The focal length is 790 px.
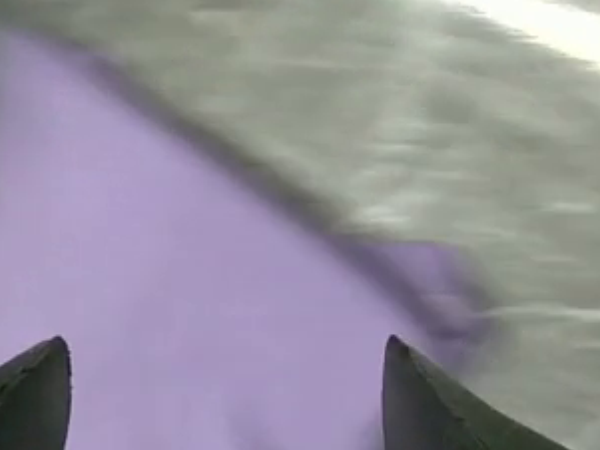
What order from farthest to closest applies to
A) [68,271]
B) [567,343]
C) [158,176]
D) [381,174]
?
[68,271], [158,176], [381,174], [567,343]

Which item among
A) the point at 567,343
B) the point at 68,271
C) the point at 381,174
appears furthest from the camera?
the point at 68,271

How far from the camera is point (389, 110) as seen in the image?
283 millimetres

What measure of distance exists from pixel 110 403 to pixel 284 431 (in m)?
0.083

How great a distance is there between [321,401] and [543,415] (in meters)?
0.078

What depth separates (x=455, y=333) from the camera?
275 millimetres

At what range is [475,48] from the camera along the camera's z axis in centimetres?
26.5

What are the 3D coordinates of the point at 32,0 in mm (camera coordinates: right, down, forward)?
(-130, -109, 379)

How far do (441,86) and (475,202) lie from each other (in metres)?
0.041

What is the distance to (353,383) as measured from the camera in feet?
0.915

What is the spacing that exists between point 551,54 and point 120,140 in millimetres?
175

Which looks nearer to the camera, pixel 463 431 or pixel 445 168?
pixel 463 431

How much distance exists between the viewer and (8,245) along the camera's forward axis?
0.373 meters

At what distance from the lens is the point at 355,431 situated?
0.283m

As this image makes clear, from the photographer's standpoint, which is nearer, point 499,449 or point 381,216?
point 499,449

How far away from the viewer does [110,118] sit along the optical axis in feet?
1.111

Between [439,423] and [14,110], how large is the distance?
0.328m

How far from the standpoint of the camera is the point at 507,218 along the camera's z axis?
264 millimetres

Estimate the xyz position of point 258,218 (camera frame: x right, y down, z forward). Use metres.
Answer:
(-0.016, -0.002, 0.298)

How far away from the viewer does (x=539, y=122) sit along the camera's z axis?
256mm

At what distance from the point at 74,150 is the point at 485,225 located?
0.183 m

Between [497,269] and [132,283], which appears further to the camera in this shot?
[132,283]

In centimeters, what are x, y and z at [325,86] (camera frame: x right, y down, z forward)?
(0.9, -5.1, 29.6)
